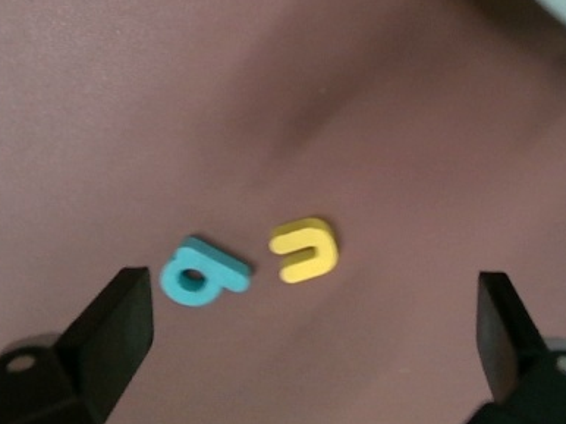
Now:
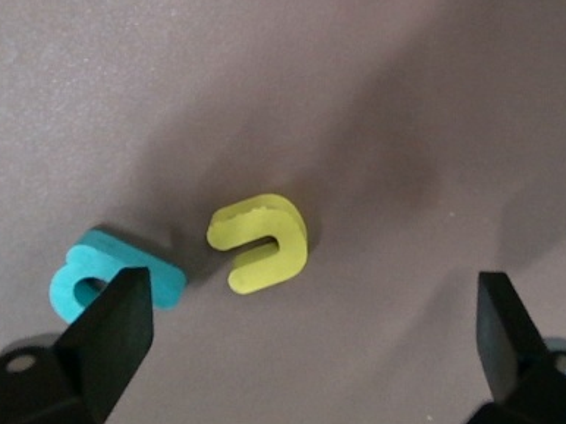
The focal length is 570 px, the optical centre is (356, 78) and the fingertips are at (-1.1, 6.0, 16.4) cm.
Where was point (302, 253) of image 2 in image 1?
[334, 257]
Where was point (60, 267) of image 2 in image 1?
[170, 261]
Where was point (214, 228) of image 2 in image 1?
[274, 239]
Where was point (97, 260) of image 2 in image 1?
[195, 257]
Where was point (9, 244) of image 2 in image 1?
[123, 243]
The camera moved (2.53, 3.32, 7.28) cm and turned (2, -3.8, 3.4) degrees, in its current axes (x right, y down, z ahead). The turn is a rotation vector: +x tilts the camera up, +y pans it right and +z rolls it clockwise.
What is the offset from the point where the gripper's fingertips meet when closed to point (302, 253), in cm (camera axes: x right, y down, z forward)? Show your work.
Match in image 1: (334, 257)
Lens distortion: small
With the camera's turn undone = (334, 257) rotated by (-2, 3.8, -3.4) degrees = (383, 279)
Parallax in x = 383 - 302 = 81 px
Pixels from centre = 383 - 356 = 27 px
Depth = (focal length · move right - pixels from centre · move ahead) / parallax = (570 · 2.53 - 27 · 7.28) / 81 = (1442.1 - 196.56) / 81 = 1245.54 / 81 = 15.4 cm
Right of the camera = (x - centre x) · depth / focal length = (302 - 356) · 15.4 / 570 = -1.5 cm
Down from the camera = (y - centre y) · depth / focal length = (253 - 78) · 15.4 / 570 = 4.7 cm
From the fingertips = (right, down, depth) - fingertips = (-1.5, 4.7, 15.4) - (-1.1, 6.0, 16.4) = (-0.4, -1.3, -1.0) cm
Between the fingers? maybe
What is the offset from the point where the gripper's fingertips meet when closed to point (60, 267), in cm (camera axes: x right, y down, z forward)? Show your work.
Match in image 1: (170, 261)
Lens distortion: small
With the camera's turn undone = (170, 261) rotated by (-2, 3.8, -3.4) degrees = (221, 289)
Parallax in x = 221 - 60 = 161 px
Pixels from centre = 221 - 356 = -135 px
Depth = (focal length · move right - pixels from centre · move ahead) / parallax = (570 · 2.53 - (-135) · 7.28) / 161 = (1442.1 - (-982.8)) / 161 = 2424.9 / 161 = 15.1 cm
Right of the camera = (x - centre x) · depth / focal length = (60 - 356) · 15.1 / 570 = -7.8 cm
Down from the camera = (y - centre y) · depth / focal length = (267 - 78) · 15.1 / 570 = 5.0 cm
From the fingertips = (right, down, depth) - fingertips = (-7.8, 5.0, 15.1) - (-1.1, 6.0, 16.4) = (-6.7, -1.0, -1.3) cm
Between the fingers? no
